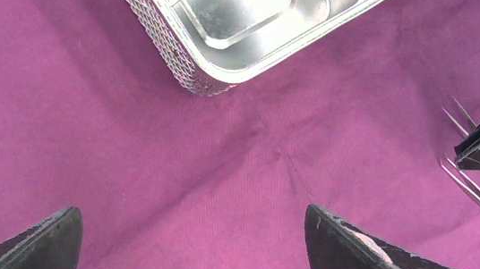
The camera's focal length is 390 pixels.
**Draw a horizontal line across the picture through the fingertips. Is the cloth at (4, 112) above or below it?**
In the picture, the cloth at (4, 112) is above the fingertips.

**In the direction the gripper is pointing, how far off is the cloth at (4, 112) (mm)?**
120 millimetres more.

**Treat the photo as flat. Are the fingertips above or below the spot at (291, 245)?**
In the photo, the fingertips are above the spot at (291, 245).

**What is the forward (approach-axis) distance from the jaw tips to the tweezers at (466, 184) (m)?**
0.129 metres.

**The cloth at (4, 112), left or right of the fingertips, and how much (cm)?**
It's 13.1 centimetres to the left.

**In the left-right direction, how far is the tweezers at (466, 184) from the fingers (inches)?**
Something like 9.8 inches to the right.

